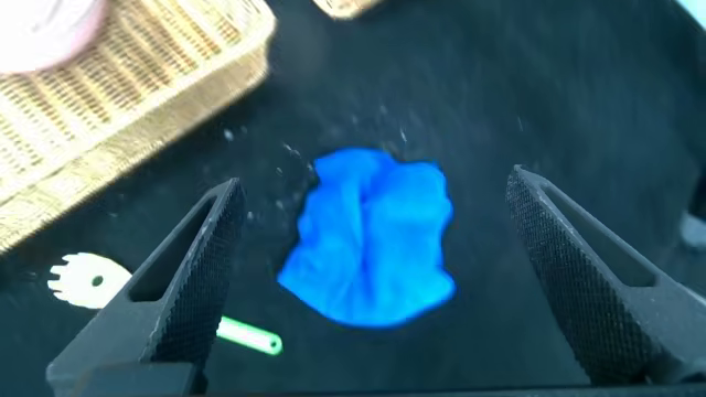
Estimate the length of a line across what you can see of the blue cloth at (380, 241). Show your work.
True size ≈ 12.9 cm
Endpoints: (298, 221), (443, 257)
Apparent size = √((443 − 298)² + (257 − 221)²) = 149 px
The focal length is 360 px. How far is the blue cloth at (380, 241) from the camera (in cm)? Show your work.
Depth = focal length × true size / apparent size = 360 × 12.9 / 149 = 31.2 cm
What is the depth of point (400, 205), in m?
0.30
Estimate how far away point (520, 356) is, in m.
0.35
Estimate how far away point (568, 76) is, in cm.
46.9
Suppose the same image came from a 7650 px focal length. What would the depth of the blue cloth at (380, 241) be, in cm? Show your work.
Depth = focal length × true size / apparent size = 7650 × 12.9 / 149 = 662.3 cm
